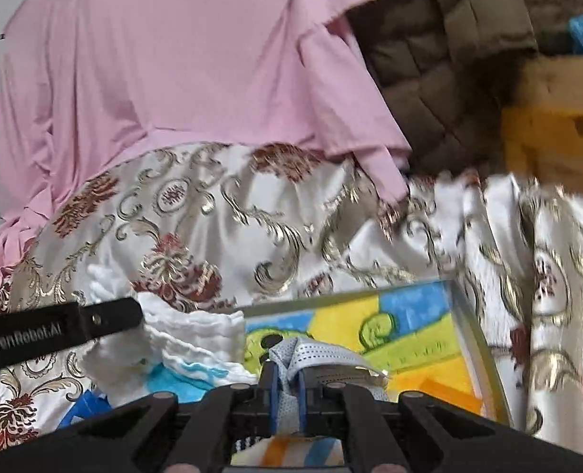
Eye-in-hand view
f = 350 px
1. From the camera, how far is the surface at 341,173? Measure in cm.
50.5
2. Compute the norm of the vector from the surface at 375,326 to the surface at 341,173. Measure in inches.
10.3
